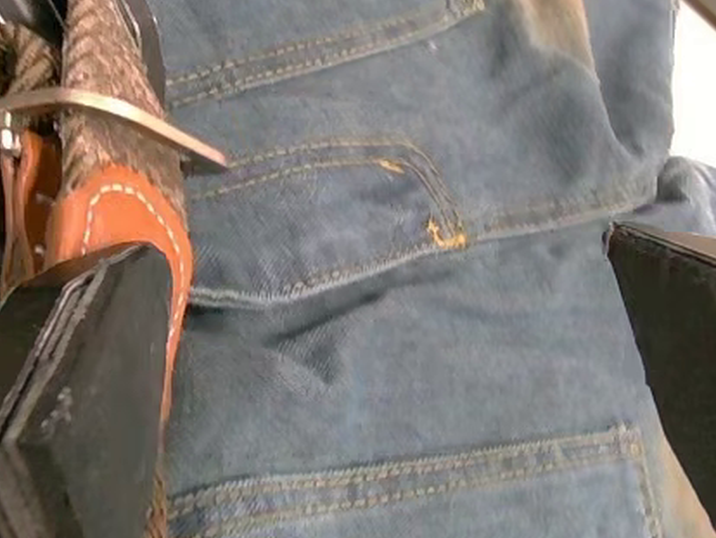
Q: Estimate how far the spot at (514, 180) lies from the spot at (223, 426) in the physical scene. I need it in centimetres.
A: The 3D distance between the spot at (223, 426) and the spot at (514, 180) comes to 14.2 centimetres.
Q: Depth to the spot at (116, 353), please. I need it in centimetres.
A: The spot at (116, 353) sits 7.3 centimetres from the camera.
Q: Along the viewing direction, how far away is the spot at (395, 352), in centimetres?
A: In this image, the depth of the spot at (395, 352) is roughly 19.9 centimetres.
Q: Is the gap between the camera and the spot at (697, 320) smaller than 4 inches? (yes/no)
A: yes
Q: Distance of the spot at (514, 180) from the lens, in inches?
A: The spot at (514, 180) has a depth from the camera of 9.8 inches.
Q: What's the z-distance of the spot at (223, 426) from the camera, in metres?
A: The distance between the lens and the spot at (223, 426) is 0.165 metres.
